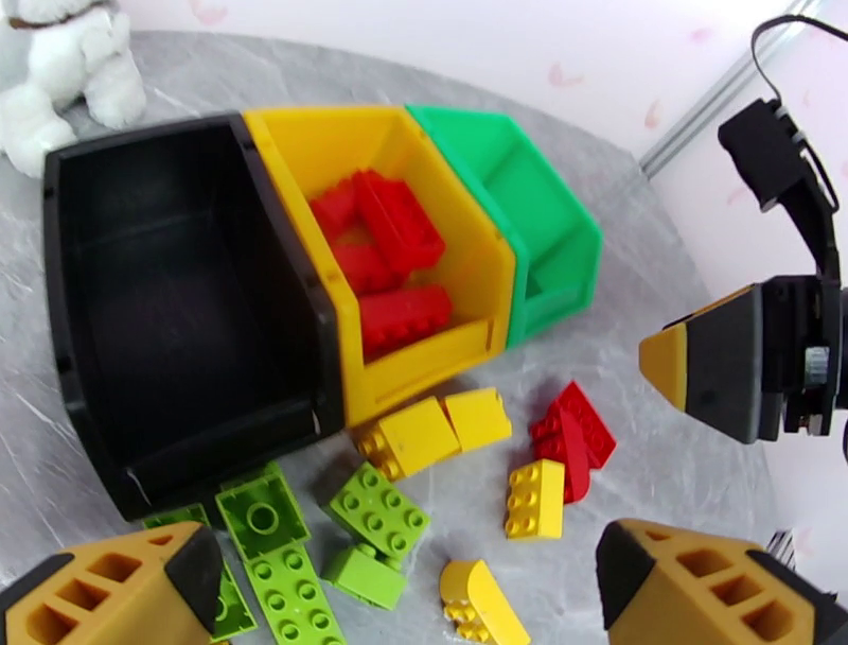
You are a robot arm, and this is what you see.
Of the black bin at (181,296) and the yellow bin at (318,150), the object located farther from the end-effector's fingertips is the yellow bin.
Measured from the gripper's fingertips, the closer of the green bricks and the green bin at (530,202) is the green bricks.
